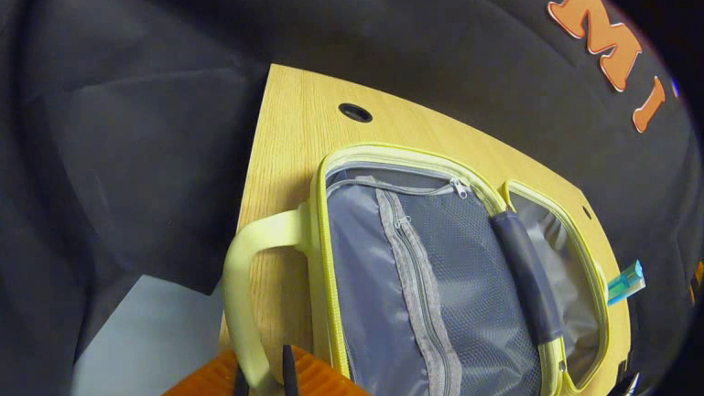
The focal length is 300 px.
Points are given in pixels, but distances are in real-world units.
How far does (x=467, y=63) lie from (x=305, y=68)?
0.309 metres

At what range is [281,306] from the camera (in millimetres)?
172

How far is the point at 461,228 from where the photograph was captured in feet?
0.894

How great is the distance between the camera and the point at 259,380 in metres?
0.099

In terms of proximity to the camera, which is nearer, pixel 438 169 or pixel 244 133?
pixel 438 169

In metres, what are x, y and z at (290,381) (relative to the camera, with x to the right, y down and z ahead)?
(-0.019, 0.083, 0.093)

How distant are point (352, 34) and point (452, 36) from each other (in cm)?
17.8

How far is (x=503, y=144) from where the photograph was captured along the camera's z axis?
0.623 metres

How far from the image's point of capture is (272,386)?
104mm

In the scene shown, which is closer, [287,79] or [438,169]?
[438,169]

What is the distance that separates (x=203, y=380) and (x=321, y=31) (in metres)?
0.540

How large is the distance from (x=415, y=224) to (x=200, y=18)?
46.1cm

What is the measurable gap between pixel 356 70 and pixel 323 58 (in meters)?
0.066

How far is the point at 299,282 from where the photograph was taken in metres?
0.187

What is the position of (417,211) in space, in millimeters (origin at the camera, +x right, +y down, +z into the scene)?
(62, 13, 267)

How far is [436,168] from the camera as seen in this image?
0.994ft

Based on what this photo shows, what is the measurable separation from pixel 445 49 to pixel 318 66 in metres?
0.242

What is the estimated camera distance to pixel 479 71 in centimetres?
47.8

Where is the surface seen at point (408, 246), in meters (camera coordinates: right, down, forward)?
(0.046, 0.042, 0.227)

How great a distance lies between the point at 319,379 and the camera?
97 millimetres
